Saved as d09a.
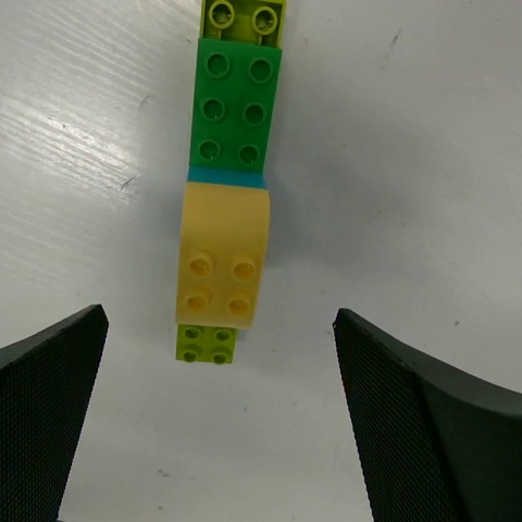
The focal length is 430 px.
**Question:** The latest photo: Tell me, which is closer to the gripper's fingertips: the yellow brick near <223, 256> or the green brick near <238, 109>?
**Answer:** yellow brick

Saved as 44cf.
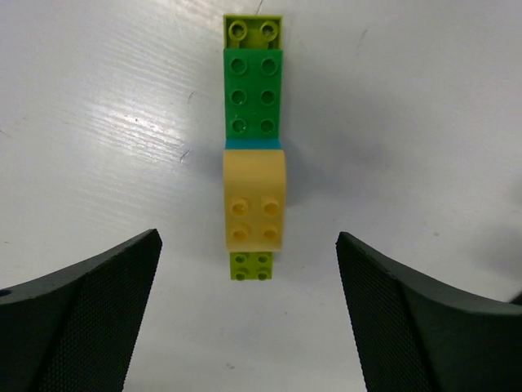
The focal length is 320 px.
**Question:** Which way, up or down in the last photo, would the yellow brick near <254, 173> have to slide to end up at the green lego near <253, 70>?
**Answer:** up

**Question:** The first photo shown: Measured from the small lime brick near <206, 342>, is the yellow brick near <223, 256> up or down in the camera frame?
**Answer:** up

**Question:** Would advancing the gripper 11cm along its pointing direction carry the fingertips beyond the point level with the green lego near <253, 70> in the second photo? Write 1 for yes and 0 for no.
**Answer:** 1

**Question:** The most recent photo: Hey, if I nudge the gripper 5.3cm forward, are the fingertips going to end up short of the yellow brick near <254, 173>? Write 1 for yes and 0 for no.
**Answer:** 0

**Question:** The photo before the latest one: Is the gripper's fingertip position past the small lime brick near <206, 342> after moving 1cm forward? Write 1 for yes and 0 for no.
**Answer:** 0

